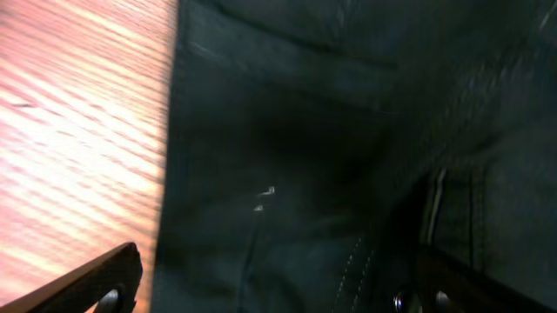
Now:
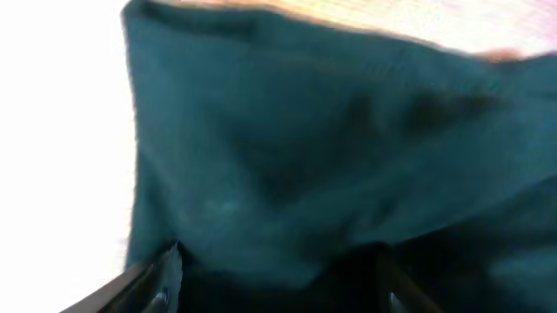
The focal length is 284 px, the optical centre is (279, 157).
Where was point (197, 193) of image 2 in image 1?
out of view
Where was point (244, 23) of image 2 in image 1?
out of view
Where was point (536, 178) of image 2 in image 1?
out of view
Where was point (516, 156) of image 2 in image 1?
out of view
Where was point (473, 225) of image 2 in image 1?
out of view
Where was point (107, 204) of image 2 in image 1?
out of view
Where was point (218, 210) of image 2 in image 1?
out of view
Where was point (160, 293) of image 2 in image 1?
on the gripper
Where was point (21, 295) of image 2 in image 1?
out of view
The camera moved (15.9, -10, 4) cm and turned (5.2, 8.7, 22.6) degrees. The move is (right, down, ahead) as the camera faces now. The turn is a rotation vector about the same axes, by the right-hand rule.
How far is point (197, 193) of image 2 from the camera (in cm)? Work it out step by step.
Same point in image 1: out of view, so can't triangulate
Depth ≈ 9.3 cm
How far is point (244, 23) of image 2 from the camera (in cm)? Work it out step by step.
Same point in image 1: out of view, so can't triangulate
Depth ≈ 9.2 cm
